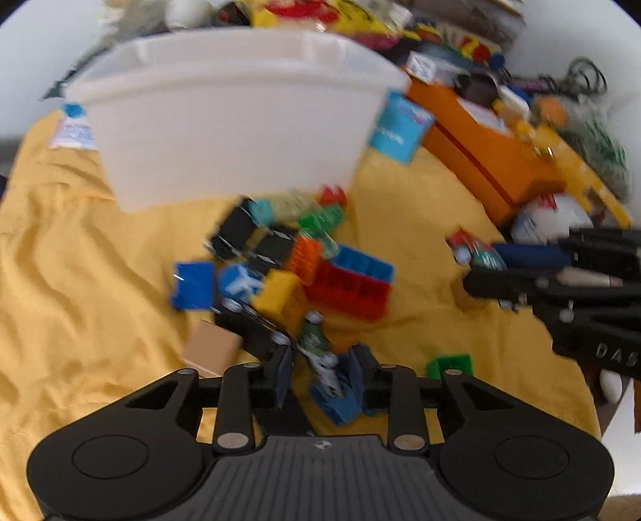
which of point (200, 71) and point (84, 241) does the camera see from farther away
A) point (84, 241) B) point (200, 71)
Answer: A
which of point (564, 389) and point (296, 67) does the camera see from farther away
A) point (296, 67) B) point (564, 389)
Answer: B
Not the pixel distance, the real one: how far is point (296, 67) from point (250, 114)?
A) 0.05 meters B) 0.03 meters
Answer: A
